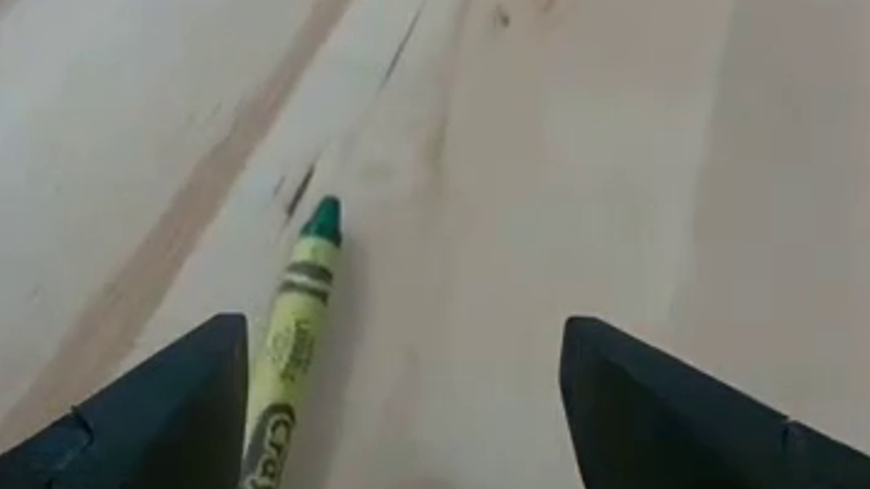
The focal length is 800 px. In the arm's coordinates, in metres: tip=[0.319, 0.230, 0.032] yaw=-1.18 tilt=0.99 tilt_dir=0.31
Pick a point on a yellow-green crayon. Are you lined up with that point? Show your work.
Yellow-green crayon: pixel (281, 364)
Where the gripper would land if it went straight down: (387, 435)
Offset right in the picture ≈ -0.018 m
Offset up in the picture ≈ 0.009 m
Picture right, in the arm's axes = (cos(yaw), sin(yaw)) = (cos(-1.18), sin(-1.18)) = (0.381, -0.925)
Picture up, in the arm's axes = (-sin(yaw), cos(yaw)) = (0.925, 0.381)
Move = offset right × picture right + offset up × picture up = -0.018 × (0.381, -0.925) + 0.009 × (0.925, 0.381) = (0.001, 0.020) m
Target = tip + move = (0.319, 0.230) + (0.001, 0.020) = (0.320, 0.250) m
Length of the move = √(0.001² + 0.020²) = 0.02002 m
Lined up (within 0.02 m)? 0.02002 ≥ 0.02, so no
